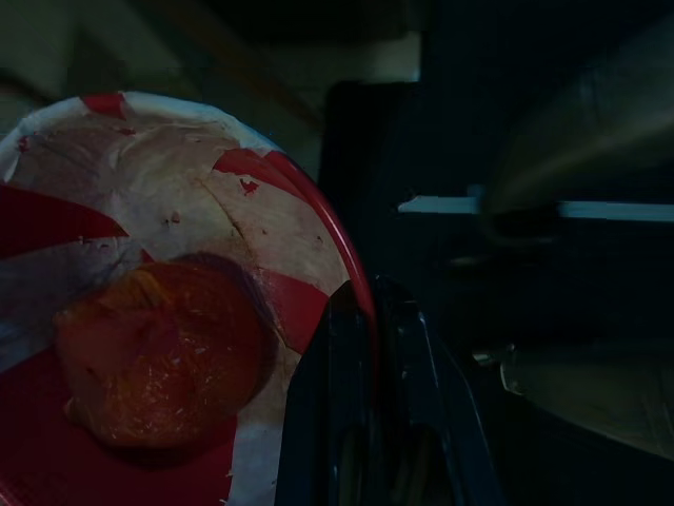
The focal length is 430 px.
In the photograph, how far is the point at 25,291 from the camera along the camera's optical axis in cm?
14.2

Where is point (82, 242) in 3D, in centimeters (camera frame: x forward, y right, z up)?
(14.9, -9.1, 0.4)

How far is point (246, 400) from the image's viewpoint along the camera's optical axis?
0.147m

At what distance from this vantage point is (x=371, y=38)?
935mm

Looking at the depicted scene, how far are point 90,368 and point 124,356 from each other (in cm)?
1.2

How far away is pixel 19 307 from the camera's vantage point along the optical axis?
0.142 meters

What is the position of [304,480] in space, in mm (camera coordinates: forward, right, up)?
(62, -5, -33)

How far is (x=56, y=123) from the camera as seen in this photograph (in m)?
0.101

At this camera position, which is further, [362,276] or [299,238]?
[299,238]

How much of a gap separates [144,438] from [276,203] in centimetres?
8.1

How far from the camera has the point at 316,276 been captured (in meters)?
0.134

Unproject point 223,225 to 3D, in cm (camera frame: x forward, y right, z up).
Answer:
(14.8, -4.1, 1.0)

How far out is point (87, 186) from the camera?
0.135 meters

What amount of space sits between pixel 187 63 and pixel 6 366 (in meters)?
1.003

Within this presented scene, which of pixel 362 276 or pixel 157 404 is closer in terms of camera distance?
pixel 362 276

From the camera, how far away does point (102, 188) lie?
13.8 centimetres

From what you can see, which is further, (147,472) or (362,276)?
(147,472)

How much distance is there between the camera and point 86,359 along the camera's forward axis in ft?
0.430

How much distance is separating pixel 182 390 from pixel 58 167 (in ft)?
0.243

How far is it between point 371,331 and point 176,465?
10.9cm
